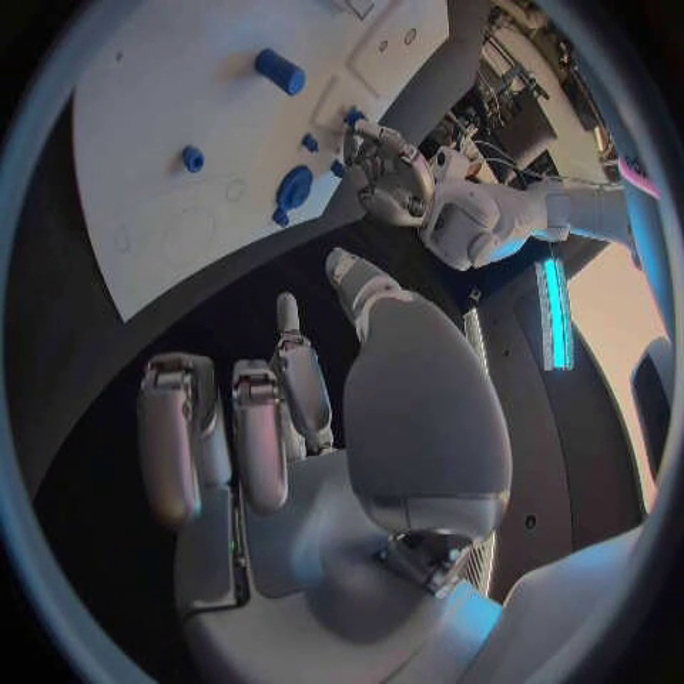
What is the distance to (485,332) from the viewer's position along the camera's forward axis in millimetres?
2013

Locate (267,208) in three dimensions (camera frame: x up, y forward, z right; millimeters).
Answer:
(147, 230, -96)

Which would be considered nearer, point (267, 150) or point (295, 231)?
point (267, 150)

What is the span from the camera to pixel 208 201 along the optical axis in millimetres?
140

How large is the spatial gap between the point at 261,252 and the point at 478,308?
9.626ft

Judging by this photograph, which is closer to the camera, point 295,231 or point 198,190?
point 198,190

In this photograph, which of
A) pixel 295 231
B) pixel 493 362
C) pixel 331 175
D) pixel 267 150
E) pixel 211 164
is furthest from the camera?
pixel 493 362

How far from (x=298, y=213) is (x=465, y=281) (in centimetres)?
272.0

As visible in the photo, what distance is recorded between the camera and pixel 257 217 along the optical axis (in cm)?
22.6

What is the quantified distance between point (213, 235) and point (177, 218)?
0.195ft

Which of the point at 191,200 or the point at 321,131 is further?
the point at 321,131

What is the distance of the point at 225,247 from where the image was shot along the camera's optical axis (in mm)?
213

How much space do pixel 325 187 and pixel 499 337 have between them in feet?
8.11

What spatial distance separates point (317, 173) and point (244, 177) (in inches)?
5.47

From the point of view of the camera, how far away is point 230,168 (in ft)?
0.44

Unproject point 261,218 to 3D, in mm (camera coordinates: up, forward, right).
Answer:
(138, 235, -105)

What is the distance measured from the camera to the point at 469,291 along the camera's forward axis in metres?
2.27

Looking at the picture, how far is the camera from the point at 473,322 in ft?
7.21

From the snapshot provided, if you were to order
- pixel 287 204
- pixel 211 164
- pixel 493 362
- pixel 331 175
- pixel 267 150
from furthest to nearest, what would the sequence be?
pixel 493 362, pixel 331 175, pixel 287 204, pixel 267 150, pixel 211 164

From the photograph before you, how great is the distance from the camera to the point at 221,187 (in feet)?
0.46

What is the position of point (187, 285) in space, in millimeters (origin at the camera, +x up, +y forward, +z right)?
(59, 203, -197)

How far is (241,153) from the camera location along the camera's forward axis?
130mm

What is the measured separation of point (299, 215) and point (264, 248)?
82mm
